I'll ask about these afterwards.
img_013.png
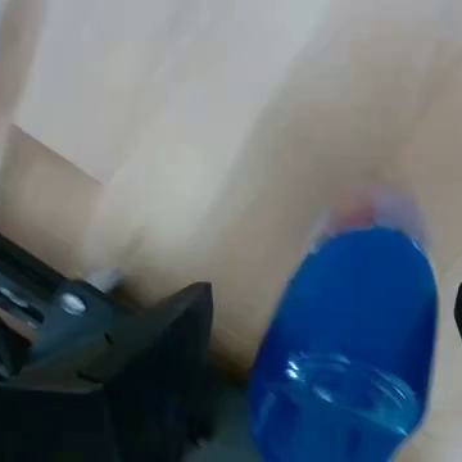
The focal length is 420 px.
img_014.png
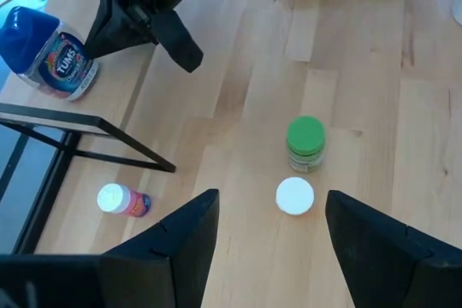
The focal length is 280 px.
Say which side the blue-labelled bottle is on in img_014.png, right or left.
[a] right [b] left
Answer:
b
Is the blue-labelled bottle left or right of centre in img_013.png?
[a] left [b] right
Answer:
b
